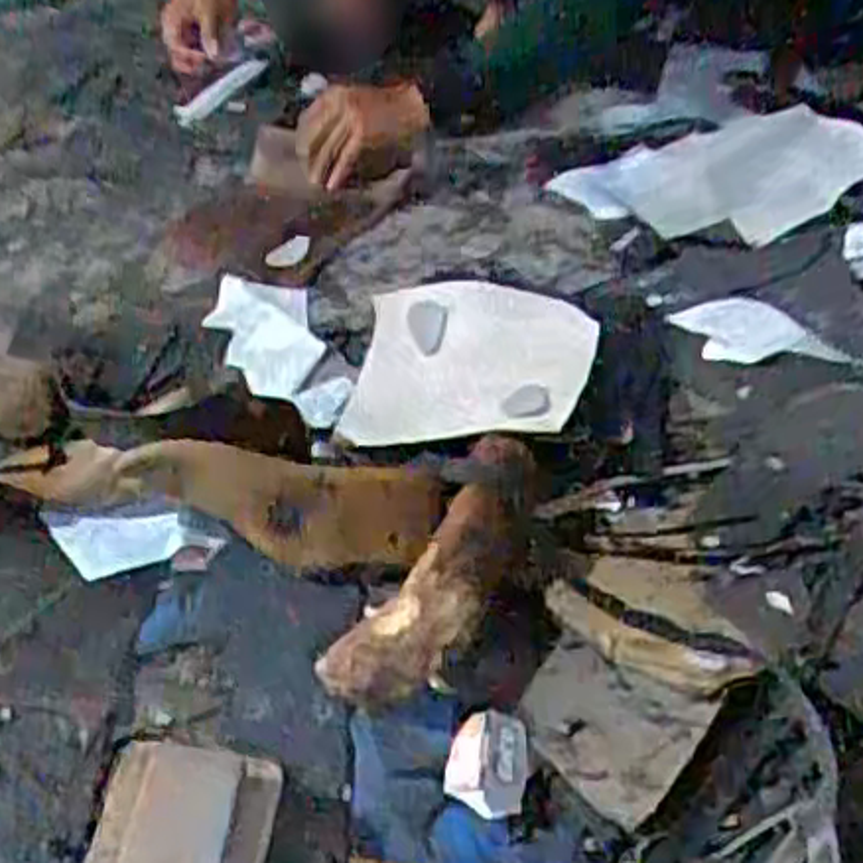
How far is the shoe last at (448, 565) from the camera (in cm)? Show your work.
Edge pixels: (529, 449), (344, 702)
Real size ≈ 20.7 cm
Size in the image = sqrt((529 - 344)^2 + (702 - 449)^2) = 313 px
Focal length ≈ 1190 px
Depth = focal length * real size / size in the image = 1190 * 20.7 / 313 = 78.7 cm
